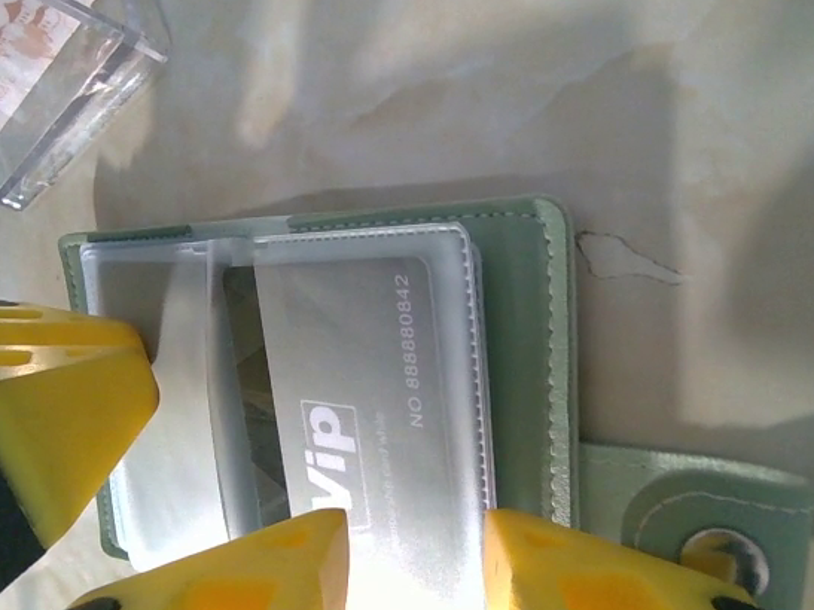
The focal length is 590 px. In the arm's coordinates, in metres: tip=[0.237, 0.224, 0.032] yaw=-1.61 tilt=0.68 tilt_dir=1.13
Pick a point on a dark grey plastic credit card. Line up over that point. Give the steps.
Dark grey plastic credit card: at (384, 386)
Where the gripper would land: (460, 505)
Gap right in the picture ~ -0.016 m
Gap up in the picture ~ 0.020 m
Picture right, in the arm's axes = (cos(yaw), sin(yaw)) = (cos(-1.61), sin(-1.61)) = (-0.039, -0.999)
Picture up, in the arm's axes = (-sin(yaw), cos(yaw)) = (0.999, -0.039)
Move = gap right * picture right + gap up * picture up = -0.016 * (-0.039, -0.999) + 0.020 * (0.999, -0.039) = (0.021, 0.015) m
Target = tip + move = (0.237, 0.224) + (0.021, 0.015) = (0.258, 0.239) m
Distance to move = sqrt(0.021**2 + 0.015**2) = 0.026 m
Already lined up (within 0.02 m)? 0.026 >= 0.02, so no
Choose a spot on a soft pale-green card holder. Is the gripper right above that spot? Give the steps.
Soft pale-green card holder: at (526, 326)
Where the gripper would land: (460, 505)
Gap right in the picture ~ 0.008 m
Gap up in the picture ~ 0.032 m
Picture right, in the arm's axes = (cos(yaw), sin(yaw)) = (cos(-1.61), sin(-1.61)) = (-0.039, -0.999)
Picture up, in the arm's axes = (-sin(yaw), cos(yaw)) = (0.999, -0.039)
Move = gap right * picture right + gap up * picture up = 0.008 * (-0.039, -0.999) + 0.032 * (0.999, -0.039) = (0.032, -0.009) m
Target = tip + move = (0.237, 0.224) + (0.032, -0.009) = (0.269, 0.215) m
Distance to move = sqrt(0.032**2 + (-0.009)**2) = 0.033 m
Lined up (within 0.02 m)? 0.033 >= 0.02, so no
